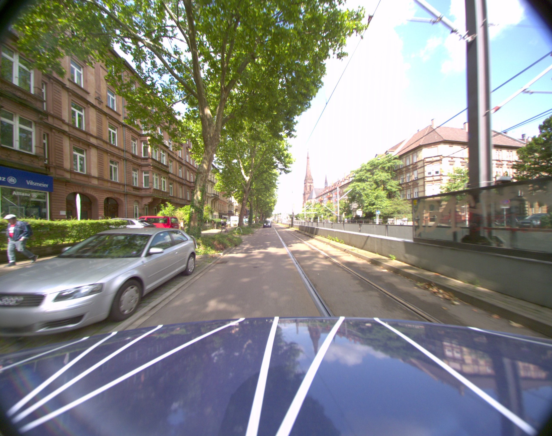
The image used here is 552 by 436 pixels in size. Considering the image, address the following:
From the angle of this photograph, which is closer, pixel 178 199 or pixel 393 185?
pixel 178 199

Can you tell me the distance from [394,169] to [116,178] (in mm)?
53819

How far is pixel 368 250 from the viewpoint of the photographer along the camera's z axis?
7.62 m

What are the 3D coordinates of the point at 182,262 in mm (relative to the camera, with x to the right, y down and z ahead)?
(-2536, 1132, 5183)

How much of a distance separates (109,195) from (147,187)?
4.96m

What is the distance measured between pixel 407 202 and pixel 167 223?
43.7 m

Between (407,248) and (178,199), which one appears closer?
(407,248)

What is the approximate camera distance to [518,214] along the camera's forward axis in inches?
117

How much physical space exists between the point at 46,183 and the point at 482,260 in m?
20.6

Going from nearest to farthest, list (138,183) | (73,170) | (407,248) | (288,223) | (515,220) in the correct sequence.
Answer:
(515,220) → (407,248) → (73,170) → (138,183) → (288,223)

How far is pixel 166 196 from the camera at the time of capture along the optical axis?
88.5 ft

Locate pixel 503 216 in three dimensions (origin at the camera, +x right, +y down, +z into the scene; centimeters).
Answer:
(369, -6, 316)

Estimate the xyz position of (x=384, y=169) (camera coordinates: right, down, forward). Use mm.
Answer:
(26307, -12313, 47317)

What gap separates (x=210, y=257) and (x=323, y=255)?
5.09 meters

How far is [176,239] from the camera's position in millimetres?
5454

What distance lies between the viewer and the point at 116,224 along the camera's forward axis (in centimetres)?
1187

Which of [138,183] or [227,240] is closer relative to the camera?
[227,240]

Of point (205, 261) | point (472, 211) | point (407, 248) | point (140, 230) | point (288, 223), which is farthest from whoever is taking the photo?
point (288, 223)

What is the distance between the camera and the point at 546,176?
29356 mm

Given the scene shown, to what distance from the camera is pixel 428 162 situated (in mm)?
37243

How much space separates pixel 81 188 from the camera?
1629cm

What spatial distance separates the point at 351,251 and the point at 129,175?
24507 mm

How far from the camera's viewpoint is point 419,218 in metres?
4.99
